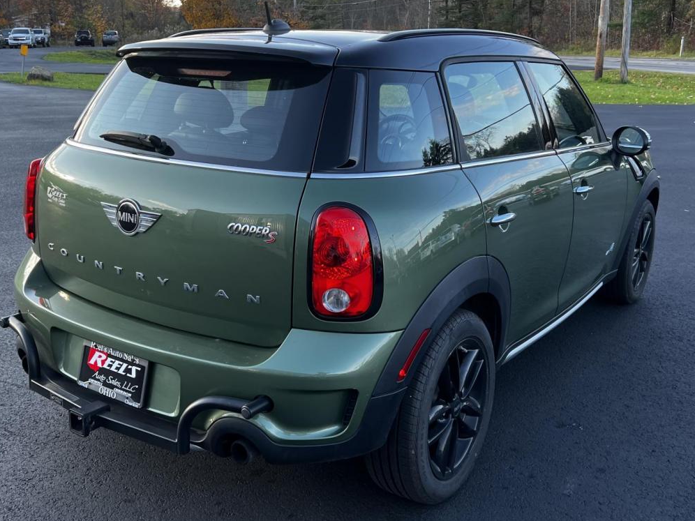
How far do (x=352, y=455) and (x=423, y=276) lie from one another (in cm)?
66

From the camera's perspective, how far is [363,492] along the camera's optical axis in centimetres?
313

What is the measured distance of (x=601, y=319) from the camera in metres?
5.19

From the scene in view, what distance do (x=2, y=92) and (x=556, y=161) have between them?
70.3 ft

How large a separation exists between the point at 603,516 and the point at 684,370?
5.51ft

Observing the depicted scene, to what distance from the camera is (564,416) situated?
381 cm

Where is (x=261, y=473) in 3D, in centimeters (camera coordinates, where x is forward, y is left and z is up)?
(323, 36, -89)

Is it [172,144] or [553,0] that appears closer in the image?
[172,144]

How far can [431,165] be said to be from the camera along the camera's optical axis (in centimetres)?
293

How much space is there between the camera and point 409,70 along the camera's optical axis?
2969 millimetres

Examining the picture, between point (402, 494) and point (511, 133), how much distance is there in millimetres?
1674

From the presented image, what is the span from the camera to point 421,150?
292 centimetres

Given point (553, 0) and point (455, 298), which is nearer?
point (455, 298)

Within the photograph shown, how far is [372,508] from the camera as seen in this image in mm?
3033

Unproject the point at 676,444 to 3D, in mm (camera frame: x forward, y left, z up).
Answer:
(3572, -1477, -828)

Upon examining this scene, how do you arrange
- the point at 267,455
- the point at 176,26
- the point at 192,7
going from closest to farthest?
the point at 267,455 < the point at 192,7 < the point at 176,26

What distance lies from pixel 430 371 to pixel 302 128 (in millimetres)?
976

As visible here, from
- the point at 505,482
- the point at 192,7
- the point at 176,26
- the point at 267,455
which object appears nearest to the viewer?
the point at 267,455

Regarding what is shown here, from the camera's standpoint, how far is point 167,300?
2.73m

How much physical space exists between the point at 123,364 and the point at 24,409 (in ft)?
3.93

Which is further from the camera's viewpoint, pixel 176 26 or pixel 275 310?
pixel 176 26

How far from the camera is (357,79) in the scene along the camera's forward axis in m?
2.74

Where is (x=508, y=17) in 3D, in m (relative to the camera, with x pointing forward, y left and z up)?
(60.24, -12.44, 18.89)
